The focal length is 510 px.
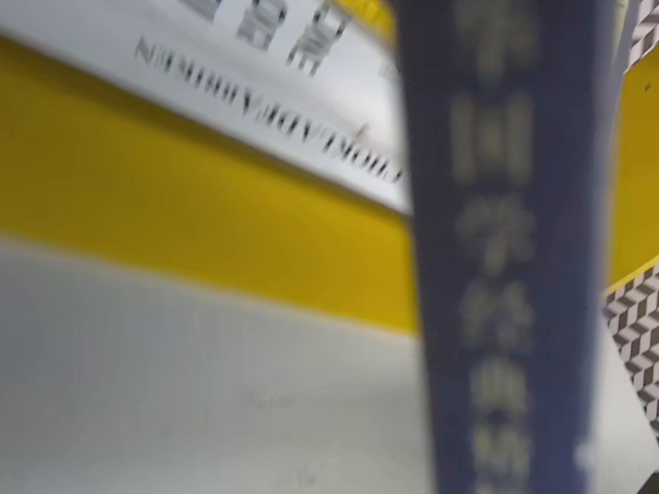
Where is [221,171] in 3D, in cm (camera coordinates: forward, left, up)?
(45.2, 8.0, 5.6)

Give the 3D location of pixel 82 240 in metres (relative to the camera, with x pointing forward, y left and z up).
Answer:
(0.368, 0.144, 0.003)

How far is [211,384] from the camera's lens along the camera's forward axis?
1.205ft

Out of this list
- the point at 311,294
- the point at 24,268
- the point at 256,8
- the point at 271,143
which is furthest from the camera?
the point at 311,294

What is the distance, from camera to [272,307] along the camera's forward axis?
42.3 cm

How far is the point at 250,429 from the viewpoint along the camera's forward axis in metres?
0.363

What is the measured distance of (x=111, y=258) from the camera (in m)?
0.374

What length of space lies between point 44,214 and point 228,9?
18.7cm

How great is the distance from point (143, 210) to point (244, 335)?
0.105 metres

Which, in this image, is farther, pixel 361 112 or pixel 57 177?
pixel 57 177

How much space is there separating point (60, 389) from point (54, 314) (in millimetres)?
43

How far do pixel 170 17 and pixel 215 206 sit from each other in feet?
0.647

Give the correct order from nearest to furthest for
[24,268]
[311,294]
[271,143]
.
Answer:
[271,143], [24,268], [311,294]

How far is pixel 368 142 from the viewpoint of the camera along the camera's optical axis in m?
0.295

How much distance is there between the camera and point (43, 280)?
0.351m

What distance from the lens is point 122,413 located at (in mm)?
331

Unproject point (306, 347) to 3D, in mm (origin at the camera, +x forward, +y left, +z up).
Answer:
(421, 13, -75)

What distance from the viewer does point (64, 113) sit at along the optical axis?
40.3 cm

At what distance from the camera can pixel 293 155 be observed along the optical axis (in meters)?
0.293

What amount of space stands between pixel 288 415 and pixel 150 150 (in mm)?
208

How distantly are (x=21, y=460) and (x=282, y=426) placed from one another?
140 millimetres

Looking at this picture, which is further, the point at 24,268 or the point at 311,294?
the point at 311,294

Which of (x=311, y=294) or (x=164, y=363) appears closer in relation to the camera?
(x=164, y=363)
